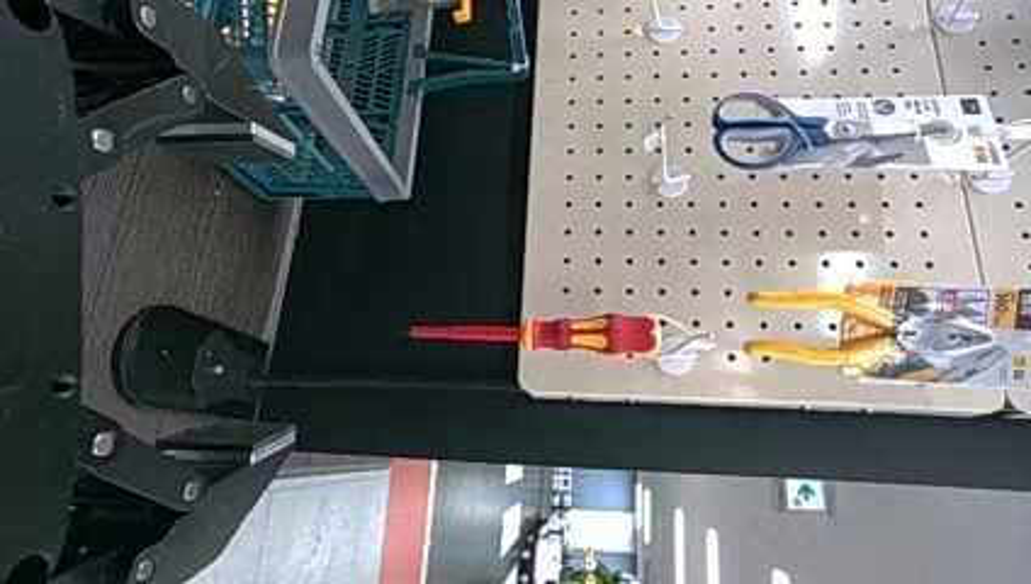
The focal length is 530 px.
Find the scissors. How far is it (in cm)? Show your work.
Pixel: (774, 132)
Edges: (716, 131), (917, 131)
Span in pixels = 917 - 716 = 201 px
Real span ≈ 15.3 cm
Depth = focal length × real span / span in pixels = 530 × 15.3 / 201 = 40.3 cm
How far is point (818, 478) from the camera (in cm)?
46.9
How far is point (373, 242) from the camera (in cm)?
56.3
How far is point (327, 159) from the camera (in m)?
0.47
